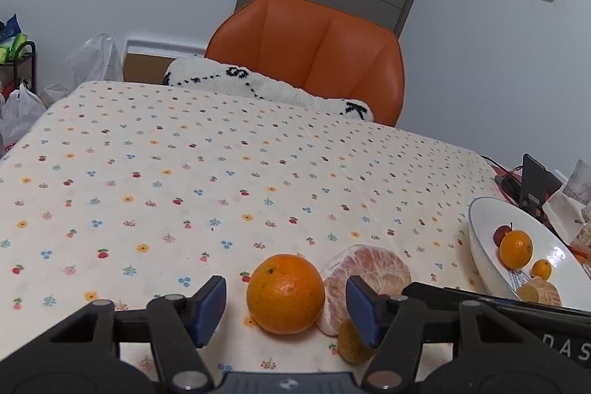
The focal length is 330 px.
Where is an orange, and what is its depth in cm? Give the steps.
Pixel: (285, 289)
Edge pixels: (285, 254), (285, 334)
Apparent size = 334 - 254 = 80 px
Physical size ~ 4.2 cm
Depth = focal length * physical size / apparent size = 330 * 4.2 / 80 = 17.3 cm
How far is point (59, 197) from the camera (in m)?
0.199
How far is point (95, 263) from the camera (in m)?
0.170
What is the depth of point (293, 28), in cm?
74.1
